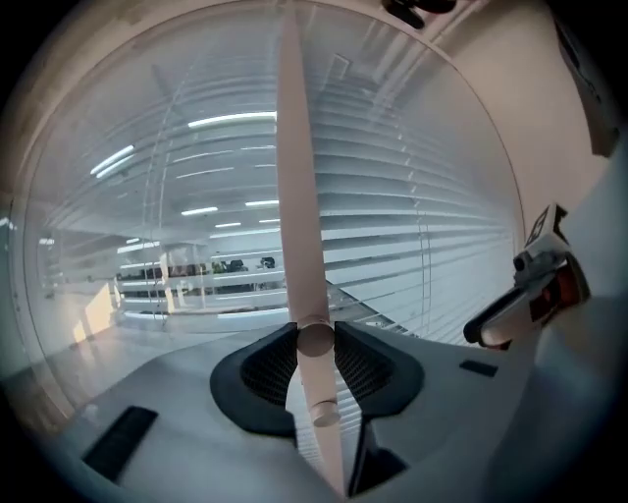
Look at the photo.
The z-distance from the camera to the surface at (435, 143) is 18.8 centimeters.
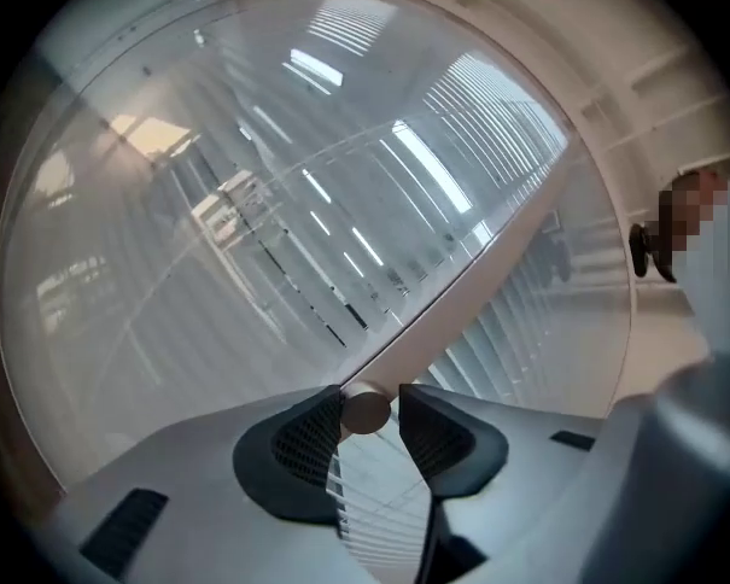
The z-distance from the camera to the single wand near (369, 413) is 9.1 centimeters.
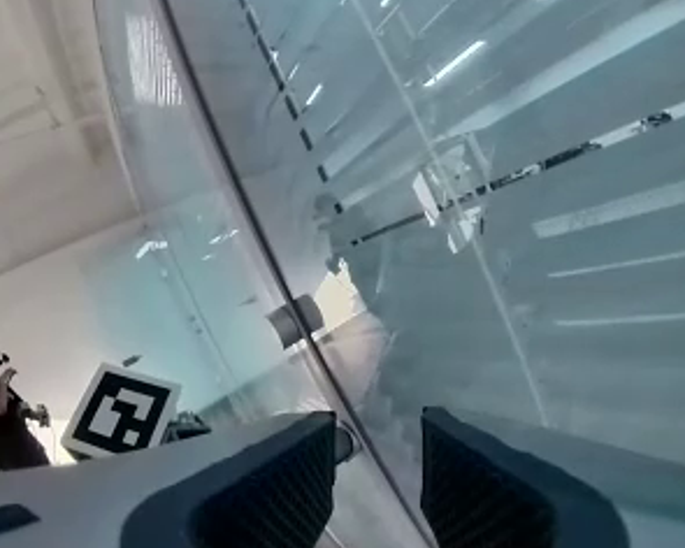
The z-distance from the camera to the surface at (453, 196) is 12.6 centimeters.
